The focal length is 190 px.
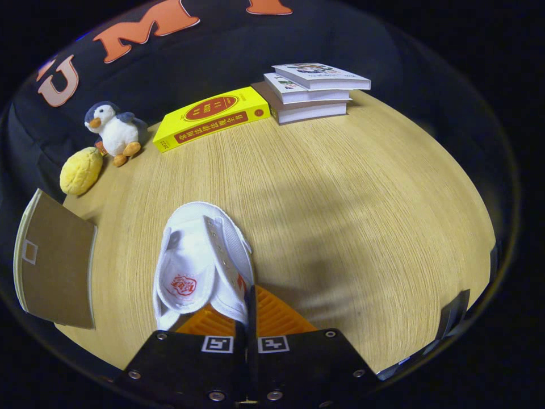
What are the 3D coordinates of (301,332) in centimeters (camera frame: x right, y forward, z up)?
(1.9, 7.7, -7.8)

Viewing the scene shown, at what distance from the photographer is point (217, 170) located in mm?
276

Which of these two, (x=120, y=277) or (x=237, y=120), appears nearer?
(x=120, y=277)

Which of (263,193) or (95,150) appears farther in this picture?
(95,150)

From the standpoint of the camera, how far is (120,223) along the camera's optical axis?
25.1cm

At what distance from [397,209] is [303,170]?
0.14 meters

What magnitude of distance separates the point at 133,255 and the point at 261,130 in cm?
32.7

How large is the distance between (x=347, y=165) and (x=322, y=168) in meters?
0.04

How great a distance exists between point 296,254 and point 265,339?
0.13 meters

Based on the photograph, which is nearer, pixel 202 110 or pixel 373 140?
pixel 373 140

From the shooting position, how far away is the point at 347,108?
346 mm

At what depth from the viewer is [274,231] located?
20.6 centimetres

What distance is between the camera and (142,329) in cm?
14.4

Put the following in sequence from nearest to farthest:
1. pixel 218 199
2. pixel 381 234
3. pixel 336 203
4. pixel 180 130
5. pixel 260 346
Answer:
pixel 260 346, pixel 381 234, pixel 336 203, pixel 218 199, pixel 180 130

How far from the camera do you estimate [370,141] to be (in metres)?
0.27

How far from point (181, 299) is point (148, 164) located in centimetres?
35.4

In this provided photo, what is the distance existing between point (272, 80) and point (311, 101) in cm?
13.4

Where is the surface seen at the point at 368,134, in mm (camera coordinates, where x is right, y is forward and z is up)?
(178, 284, 143)

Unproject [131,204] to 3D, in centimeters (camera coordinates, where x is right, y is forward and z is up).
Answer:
(-25.8, 27.3, 0.3)

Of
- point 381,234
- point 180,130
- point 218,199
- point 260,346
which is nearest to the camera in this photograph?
point 260,346

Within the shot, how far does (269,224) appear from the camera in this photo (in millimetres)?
211

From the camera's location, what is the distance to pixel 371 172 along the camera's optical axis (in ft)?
0.77

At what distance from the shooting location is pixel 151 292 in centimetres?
17.7
